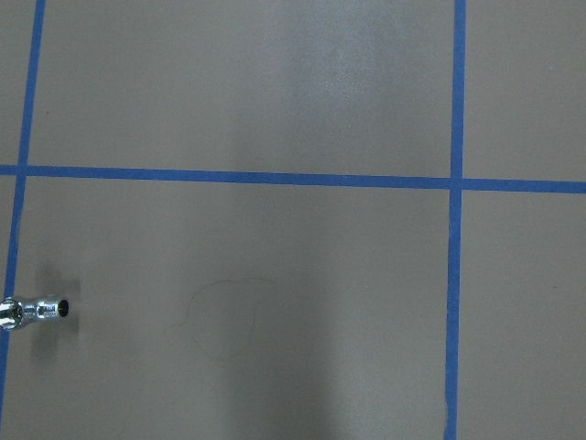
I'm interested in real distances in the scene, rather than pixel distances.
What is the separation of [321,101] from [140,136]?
6.80 inches

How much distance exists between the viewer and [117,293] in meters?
0.388

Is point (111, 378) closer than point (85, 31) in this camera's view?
Yes

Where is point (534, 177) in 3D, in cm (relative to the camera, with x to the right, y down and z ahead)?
(20.8, -3.5, 36.4)

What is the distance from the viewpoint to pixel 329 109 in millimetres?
384

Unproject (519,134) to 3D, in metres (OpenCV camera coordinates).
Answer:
(0.198, -0.073, 0.368)

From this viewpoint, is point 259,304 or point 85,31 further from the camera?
point 85,31

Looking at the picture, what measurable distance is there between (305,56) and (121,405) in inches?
14.12

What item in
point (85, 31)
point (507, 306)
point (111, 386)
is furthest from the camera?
point (85, 31)

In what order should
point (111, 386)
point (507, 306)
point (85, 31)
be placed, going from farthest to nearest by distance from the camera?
point (85, 31) → point (111, 386) → point (507, 306)

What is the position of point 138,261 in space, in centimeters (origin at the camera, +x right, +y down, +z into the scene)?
(-14.2, 4.0, 38.8)

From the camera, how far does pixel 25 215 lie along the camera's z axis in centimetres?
40.1

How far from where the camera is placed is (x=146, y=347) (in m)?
0.381

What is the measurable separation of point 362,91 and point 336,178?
0.083 m

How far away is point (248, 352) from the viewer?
373 millimetres

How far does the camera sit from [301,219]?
37.9cm

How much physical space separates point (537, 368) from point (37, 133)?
0.498 metres

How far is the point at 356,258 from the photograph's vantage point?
37.2cm

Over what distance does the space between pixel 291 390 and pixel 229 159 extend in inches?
8.41

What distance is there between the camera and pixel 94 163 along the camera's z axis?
1.310 feet

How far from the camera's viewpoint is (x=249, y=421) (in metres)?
0.369

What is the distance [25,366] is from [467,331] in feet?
1.311
